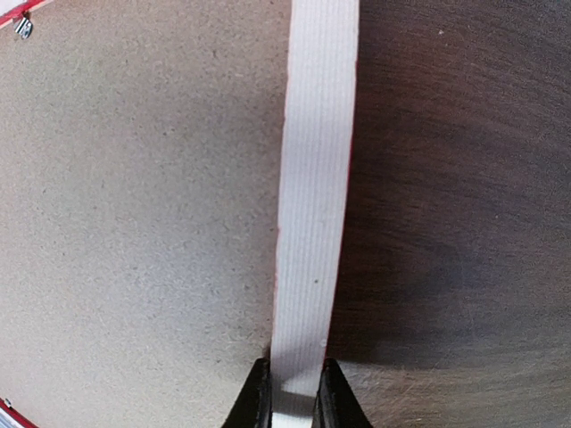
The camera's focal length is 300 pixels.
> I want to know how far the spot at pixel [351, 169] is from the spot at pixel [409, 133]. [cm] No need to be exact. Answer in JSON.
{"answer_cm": 2}
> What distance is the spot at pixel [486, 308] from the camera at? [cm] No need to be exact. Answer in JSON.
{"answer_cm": 9}
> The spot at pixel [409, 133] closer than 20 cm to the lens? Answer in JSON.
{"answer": true}
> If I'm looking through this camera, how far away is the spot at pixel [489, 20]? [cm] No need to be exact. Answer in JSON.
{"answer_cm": 7}
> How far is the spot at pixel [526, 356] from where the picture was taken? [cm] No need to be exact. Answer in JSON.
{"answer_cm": 9}
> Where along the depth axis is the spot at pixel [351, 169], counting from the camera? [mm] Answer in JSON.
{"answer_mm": 85}
